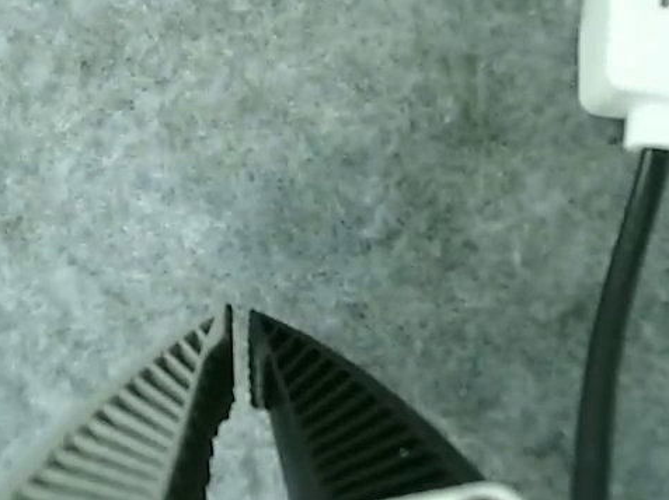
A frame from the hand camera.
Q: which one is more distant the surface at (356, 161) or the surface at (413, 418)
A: The surface at (356, 161).
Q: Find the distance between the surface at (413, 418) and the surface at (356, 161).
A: 4.8 cm.
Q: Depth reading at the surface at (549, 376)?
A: 12.2 cm.
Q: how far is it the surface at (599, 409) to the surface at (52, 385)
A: 10.0 cm.
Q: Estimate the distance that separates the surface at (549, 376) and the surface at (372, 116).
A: 5.8 cm.
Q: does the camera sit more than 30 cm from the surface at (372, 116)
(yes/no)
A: No.
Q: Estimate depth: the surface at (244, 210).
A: 12.0 cm.
